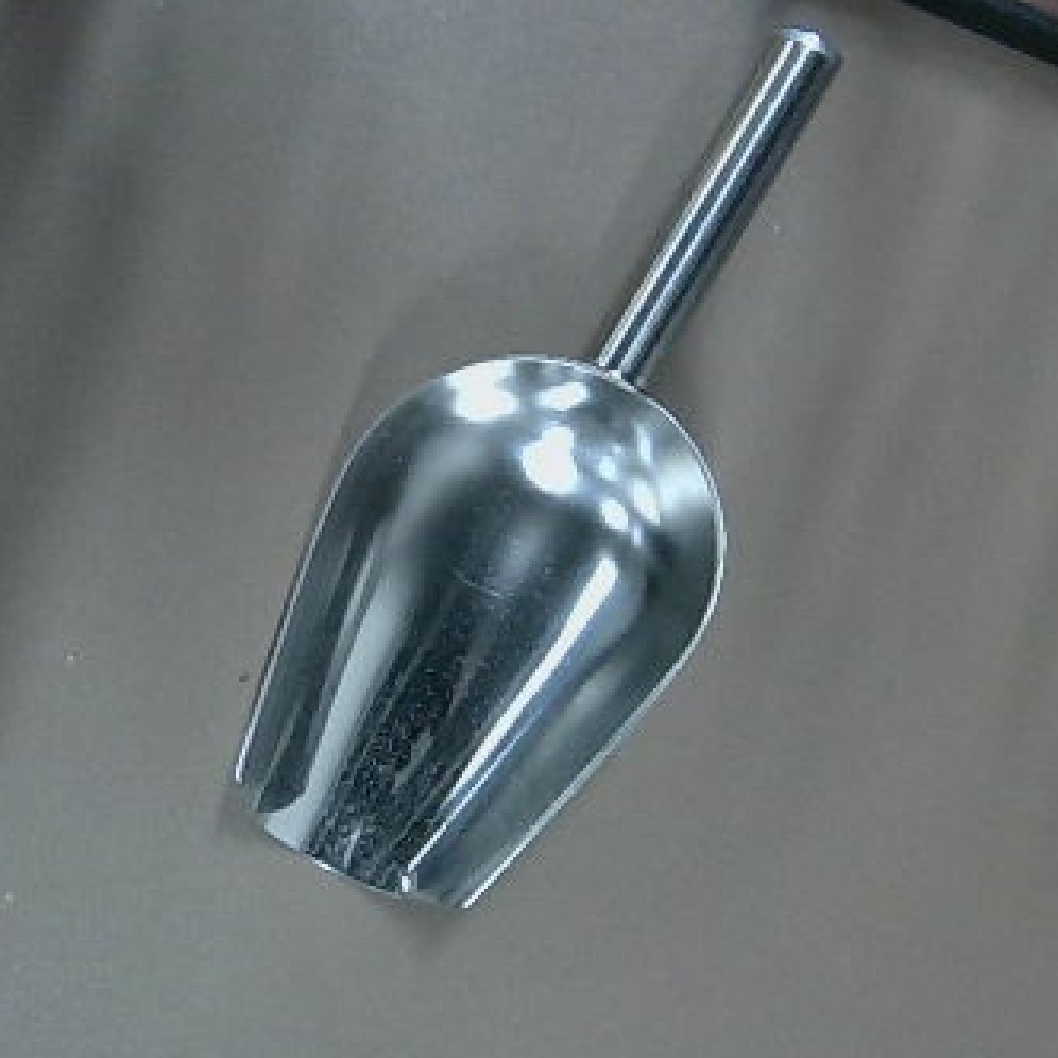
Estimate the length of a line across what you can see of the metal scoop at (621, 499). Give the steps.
True size: about 8.1 cm
Opposite edges: (463, 367), (718, 580)
Apparent size = sqrt((718 - 463)^2 + (580 - 367)^2) = 332 px
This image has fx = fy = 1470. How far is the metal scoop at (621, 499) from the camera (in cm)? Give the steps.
Distance = focal length * true size / apparent size = 1470 * 8.1 / 332 = 35.9 cm
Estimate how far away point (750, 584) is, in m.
0.40
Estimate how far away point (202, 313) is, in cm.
39.2
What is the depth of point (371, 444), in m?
0.36
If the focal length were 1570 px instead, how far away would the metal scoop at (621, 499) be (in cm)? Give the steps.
Distance = focal length * true size / apparent size = 1570 * 8.1 / 332 = 38.3 cm
